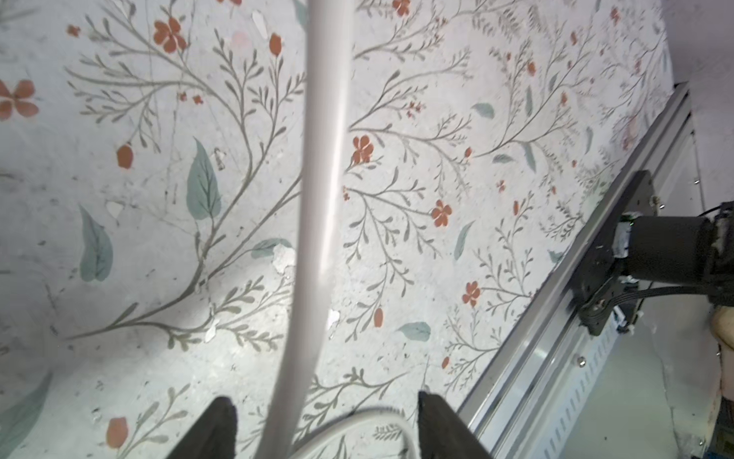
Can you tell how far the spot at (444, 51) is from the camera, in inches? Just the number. 8.6
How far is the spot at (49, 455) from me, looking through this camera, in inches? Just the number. 4.4
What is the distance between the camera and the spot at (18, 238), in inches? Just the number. 4.0
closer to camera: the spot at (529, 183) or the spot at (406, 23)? spot at (406, 23)
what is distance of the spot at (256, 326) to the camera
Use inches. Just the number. 6.0
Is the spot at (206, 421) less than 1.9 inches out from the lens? no
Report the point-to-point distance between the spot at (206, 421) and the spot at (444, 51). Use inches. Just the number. 8.8
